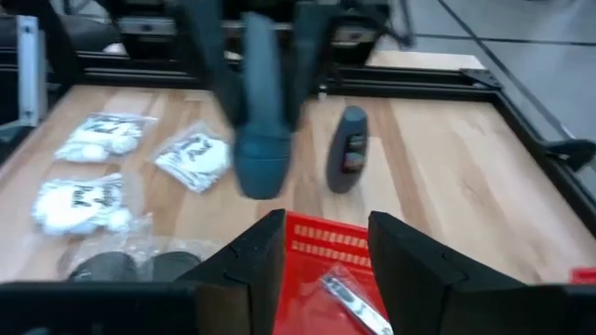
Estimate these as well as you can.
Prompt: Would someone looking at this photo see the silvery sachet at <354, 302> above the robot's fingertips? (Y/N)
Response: N.

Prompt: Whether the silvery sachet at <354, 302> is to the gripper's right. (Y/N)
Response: Y.

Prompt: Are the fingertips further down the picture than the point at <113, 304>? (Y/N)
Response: N.

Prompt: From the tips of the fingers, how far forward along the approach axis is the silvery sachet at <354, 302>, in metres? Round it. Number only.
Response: 0.12

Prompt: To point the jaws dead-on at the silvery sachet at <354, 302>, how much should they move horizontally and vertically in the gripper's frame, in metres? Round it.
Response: 0.04 to the right / 0.16 down

